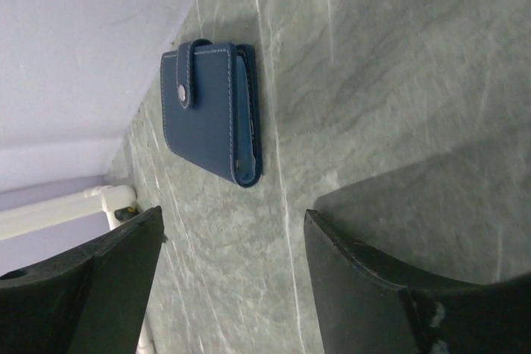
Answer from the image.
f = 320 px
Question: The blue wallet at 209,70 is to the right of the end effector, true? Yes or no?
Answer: no

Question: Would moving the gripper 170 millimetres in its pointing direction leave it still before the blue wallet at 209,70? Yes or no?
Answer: no

